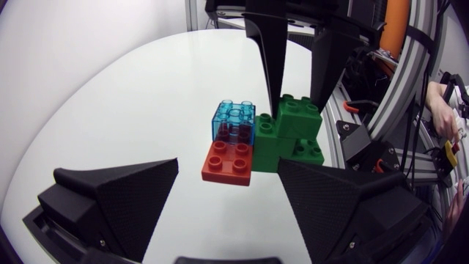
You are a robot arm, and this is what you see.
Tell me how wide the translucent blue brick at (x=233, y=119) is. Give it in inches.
1.2in.
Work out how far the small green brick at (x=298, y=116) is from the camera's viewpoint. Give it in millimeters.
104mm.
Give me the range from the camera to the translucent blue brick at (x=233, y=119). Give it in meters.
0.120m.
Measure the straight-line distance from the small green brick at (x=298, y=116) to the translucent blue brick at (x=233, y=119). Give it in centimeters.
4.6cm.
